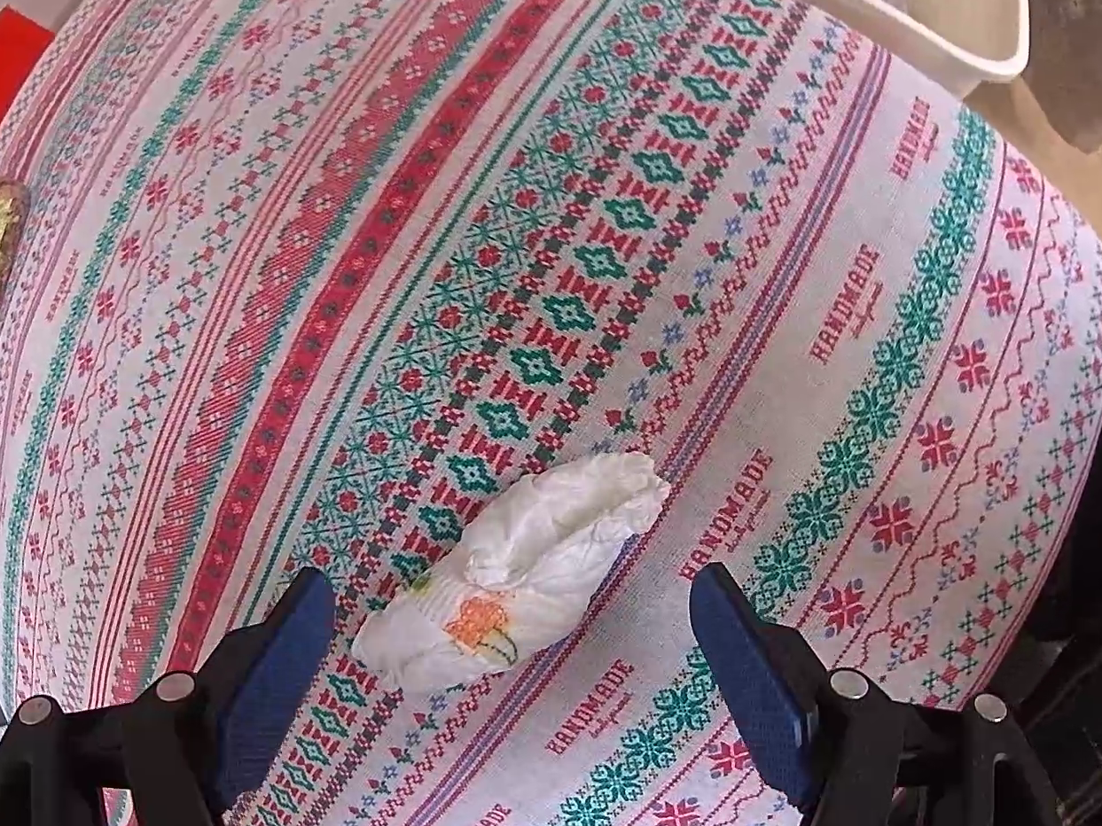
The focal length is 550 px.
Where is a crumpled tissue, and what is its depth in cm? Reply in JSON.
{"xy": [515, 575], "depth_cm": 12.9}
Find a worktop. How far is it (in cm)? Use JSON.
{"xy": [524, 221], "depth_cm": 15.8}
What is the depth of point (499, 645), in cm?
13.0
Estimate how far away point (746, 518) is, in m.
0.14
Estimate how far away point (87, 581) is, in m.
0.20
